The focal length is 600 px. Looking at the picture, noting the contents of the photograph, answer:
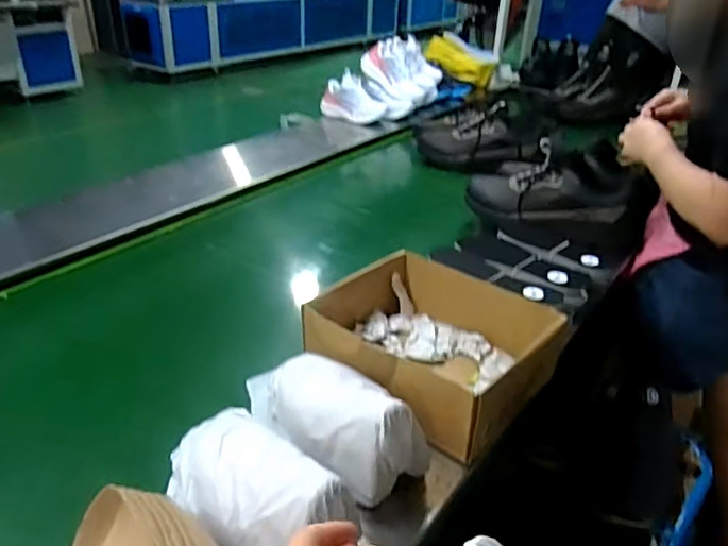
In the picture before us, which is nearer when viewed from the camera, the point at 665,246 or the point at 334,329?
the point at 334,329

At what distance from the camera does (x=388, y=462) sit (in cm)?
56.5

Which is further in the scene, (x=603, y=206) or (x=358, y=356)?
(x=603, y=206)

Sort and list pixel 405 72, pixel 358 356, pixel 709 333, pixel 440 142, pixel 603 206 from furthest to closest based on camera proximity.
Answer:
pixel 405 72 > pixel 440 142 > pixel 603 206 > pixel 709 333 > pixel 358 356

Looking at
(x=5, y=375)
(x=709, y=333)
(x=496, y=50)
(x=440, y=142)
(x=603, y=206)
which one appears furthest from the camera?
(x=496, y=50)

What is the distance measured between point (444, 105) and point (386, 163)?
39.7 cm

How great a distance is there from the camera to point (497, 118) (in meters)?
1.491

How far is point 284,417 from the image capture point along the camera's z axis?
2.207 ft

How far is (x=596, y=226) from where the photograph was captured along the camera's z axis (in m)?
1.100

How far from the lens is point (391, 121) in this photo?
1770 mm

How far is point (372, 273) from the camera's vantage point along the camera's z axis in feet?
2.735

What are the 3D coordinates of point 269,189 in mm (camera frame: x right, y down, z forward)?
(-222, -196, 1402)

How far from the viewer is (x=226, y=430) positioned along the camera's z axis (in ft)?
1.976

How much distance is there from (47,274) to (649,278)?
3.377 ft

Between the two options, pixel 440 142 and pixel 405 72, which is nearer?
pixel 440 142

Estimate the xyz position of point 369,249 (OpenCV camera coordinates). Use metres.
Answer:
(0.011, -0.049, 1.222)

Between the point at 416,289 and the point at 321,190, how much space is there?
2.034 ft

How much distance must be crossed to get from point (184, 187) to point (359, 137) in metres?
0.629

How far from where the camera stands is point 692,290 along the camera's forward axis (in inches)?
38.13

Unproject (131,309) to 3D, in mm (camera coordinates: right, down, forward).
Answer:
(-381, 60, 976)

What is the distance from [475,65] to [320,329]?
5.535 ft

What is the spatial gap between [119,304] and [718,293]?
0.962 meters

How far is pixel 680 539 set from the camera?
881mm
